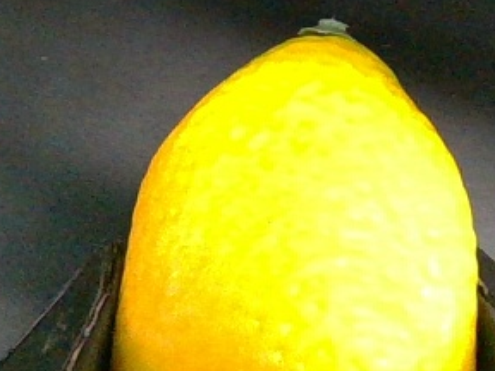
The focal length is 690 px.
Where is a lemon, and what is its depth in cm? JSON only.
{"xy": [293, 277], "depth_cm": 7.2}
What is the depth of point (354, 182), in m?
0.077
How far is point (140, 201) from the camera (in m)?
0.087
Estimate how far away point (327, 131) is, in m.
0.079
